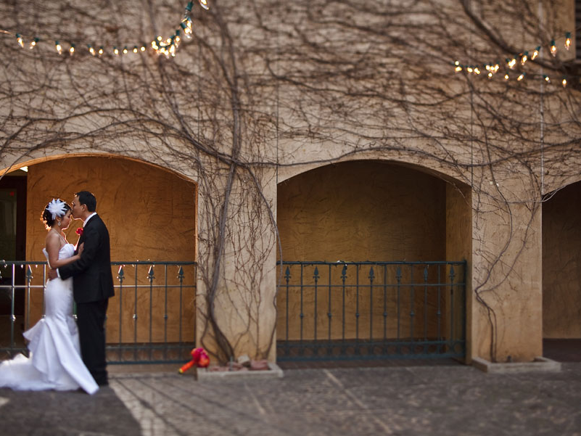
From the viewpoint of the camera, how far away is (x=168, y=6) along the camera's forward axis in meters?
7.03

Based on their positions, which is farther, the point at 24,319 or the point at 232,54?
the point at 24,319

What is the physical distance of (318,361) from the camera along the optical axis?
24.4 ft

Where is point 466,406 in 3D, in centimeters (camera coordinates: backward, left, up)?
(-558, -146, -156)

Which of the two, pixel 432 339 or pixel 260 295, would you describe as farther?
pixel 432 339

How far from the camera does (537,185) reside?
7.43 metres

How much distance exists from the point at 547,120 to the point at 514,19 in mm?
1167

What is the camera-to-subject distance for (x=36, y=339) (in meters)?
6.12

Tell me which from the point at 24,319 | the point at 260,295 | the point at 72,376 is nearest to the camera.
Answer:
the point at 72,376

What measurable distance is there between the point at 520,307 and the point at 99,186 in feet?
17.5

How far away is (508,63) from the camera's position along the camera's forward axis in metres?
7.38

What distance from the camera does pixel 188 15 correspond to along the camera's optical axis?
6969mm

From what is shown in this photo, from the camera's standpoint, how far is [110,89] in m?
6.94

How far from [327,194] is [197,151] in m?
2.54

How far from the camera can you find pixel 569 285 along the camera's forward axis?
923cm

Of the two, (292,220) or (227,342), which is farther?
(292,220)

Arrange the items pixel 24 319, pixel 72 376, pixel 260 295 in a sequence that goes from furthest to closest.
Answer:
pixel 24 319 → pixel 260 295 → pixel 72 376

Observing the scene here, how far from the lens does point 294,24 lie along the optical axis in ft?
23.5

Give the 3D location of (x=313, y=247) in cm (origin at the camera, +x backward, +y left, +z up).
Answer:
(-900, -31, -40)

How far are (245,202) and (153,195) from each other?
223 centimetres

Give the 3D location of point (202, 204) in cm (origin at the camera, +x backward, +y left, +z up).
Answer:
(-698, 90, 13)

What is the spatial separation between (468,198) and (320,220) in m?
2.26

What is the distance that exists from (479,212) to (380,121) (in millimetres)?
1479
